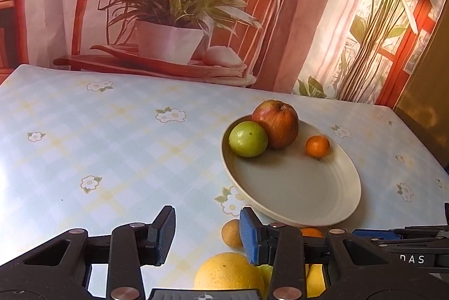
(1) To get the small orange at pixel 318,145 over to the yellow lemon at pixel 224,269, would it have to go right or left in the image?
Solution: Left.
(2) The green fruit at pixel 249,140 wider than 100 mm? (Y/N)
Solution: N.
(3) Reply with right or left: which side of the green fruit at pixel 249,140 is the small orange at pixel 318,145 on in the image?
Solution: Right.
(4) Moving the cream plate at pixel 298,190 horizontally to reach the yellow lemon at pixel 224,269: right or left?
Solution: Left.
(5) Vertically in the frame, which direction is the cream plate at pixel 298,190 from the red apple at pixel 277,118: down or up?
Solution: Down.
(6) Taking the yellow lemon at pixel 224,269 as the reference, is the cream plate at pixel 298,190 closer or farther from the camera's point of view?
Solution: Farther.
